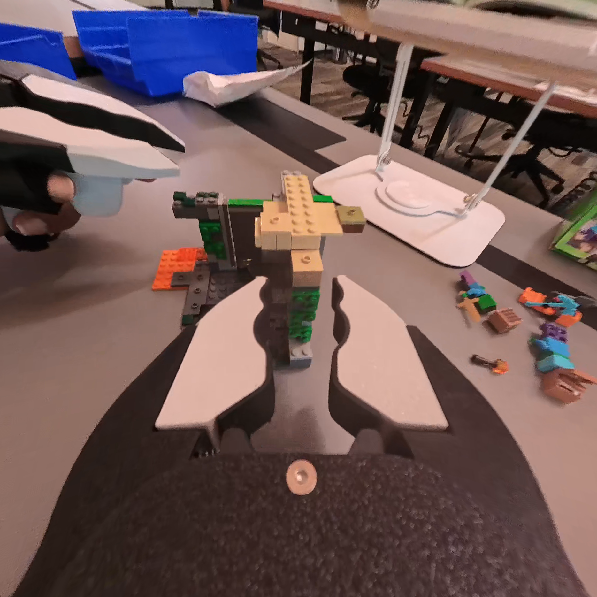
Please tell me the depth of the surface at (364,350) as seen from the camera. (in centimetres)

Estimated at 8.3 cm.

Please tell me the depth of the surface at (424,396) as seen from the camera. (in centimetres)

Estimated at 6.9 cm.

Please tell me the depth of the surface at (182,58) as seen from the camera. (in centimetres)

Estimated at 47.8 cm.

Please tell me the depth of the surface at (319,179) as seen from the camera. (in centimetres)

Estimated at 35.9 cm.

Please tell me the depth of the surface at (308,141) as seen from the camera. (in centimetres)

Estimated at 44.5 cm.

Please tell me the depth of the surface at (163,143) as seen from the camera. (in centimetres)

Estimated at 18.6 cm.

